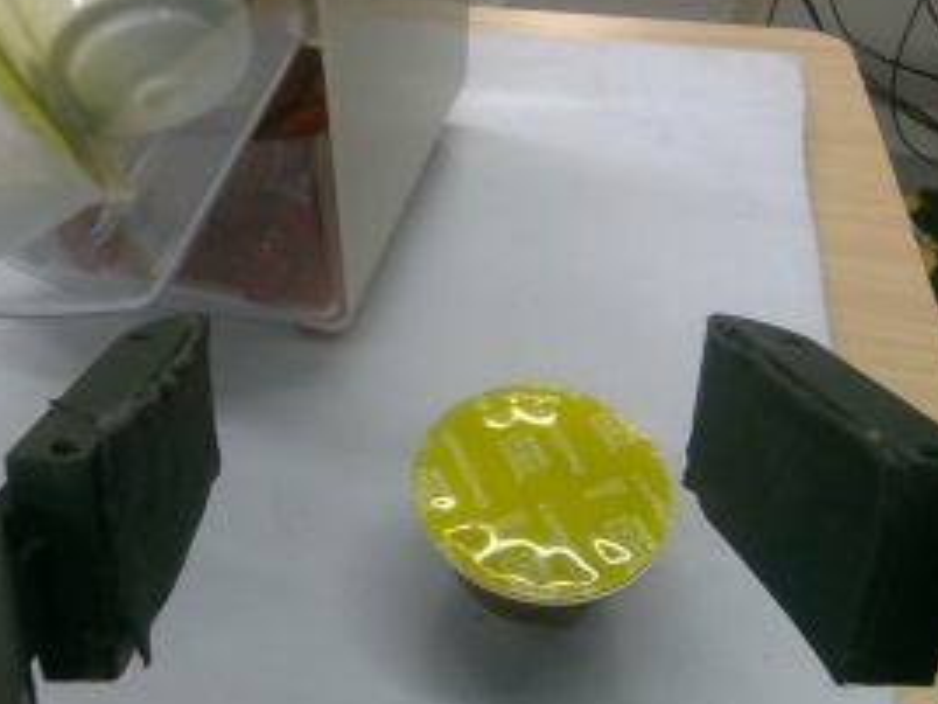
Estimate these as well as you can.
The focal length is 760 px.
How wide is the shiny yellow-green foil lid, so I know how far to open the claw?
A: 2.3 centimetres
B: 1.6 centimetres
C: 3.5 centimetres
D: 5.2 centimetres
D: 5.2 centimetres
Tell me how far into the scene the shiny yellow-green foil lid sits, measured from the camera.
A: 15.5 centimetres
B: 4.7 centimetres
C: 7.0 centimetres
D: 10.4 centimetres
A: 15.5 centimetres
